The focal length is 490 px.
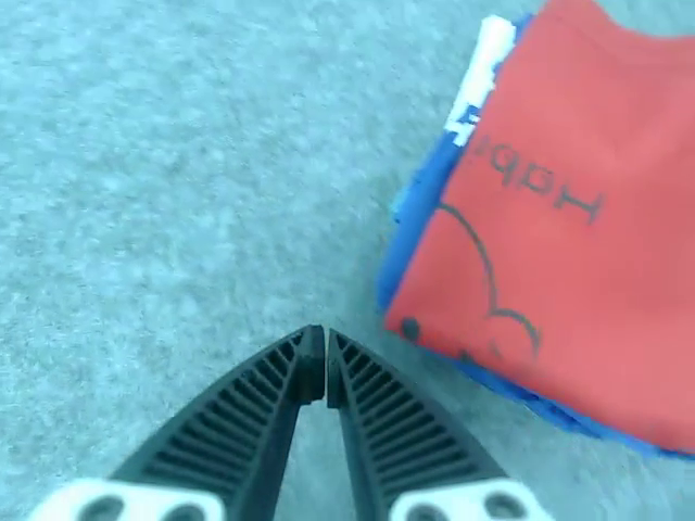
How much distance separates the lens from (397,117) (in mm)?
276

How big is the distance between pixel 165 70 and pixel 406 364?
209 mm

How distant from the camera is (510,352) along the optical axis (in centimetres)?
17.2

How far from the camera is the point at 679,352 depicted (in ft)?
0.57

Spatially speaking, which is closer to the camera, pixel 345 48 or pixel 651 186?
pixel 651 186

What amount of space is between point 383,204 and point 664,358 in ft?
0.47

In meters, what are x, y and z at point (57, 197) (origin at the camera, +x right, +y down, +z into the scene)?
(-0.152, -0.032, 0.249)

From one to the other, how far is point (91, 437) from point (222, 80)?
193mm

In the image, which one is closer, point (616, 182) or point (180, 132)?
point (616, 182)

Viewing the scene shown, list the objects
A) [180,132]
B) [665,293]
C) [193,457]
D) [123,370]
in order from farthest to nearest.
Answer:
[180,132] > [123,370] > [665,293] > [193,457]

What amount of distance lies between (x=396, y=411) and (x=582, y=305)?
11.0cm

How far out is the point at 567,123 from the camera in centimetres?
20.1

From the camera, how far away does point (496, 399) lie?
0.23 m

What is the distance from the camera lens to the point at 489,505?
0.07 meters

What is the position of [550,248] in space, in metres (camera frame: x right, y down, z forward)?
(0.073, -0.005, 0.185)

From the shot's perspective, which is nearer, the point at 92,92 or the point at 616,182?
the point at 616,182

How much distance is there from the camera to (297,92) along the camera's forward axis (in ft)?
0.91

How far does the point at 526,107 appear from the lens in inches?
7.94

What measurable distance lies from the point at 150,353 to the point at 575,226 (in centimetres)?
19.1

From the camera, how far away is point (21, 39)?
279 millimetres

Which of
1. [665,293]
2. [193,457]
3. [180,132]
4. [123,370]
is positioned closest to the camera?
[193,457]

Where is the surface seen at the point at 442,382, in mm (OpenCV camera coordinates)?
(40, 57, 229)

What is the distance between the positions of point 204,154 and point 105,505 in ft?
0.71
